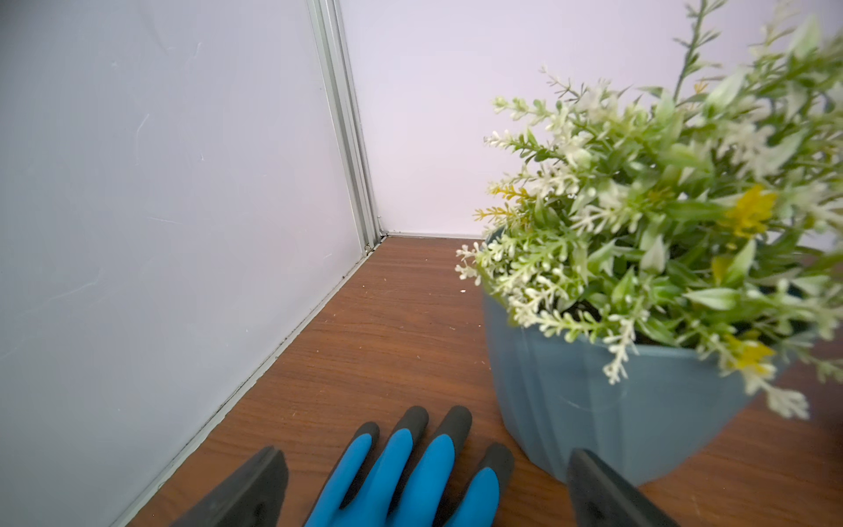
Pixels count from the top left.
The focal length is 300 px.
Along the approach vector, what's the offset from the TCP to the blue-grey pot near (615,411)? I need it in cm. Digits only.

2.4

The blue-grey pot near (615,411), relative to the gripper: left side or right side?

right

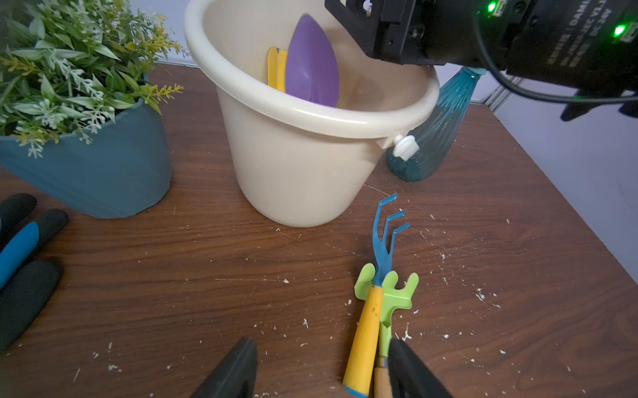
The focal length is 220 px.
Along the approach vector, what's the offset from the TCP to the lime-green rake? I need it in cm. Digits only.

14.0

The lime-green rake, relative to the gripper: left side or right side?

right

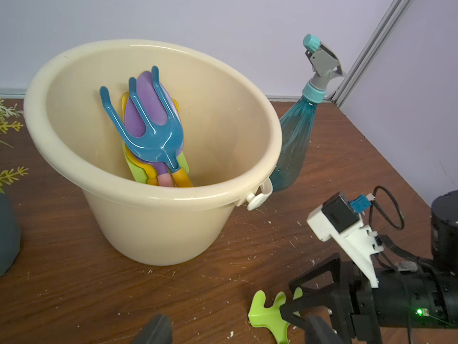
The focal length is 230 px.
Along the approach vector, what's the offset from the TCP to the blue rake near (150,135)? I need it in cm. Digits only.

21.2

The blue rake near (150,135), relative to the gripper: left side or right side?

left

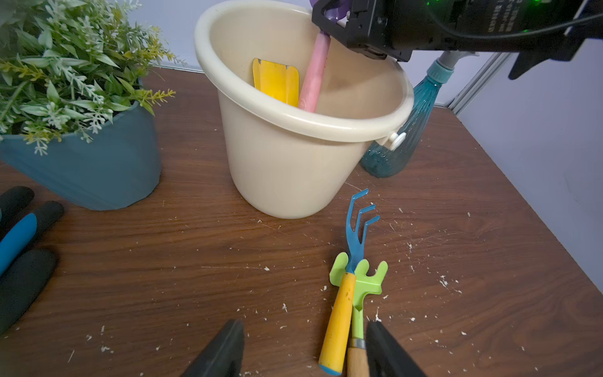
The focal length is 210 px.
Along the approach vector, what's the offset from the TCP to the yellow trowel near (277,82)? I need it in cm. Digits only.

27.1

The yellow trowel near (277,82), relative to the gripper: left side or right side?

left

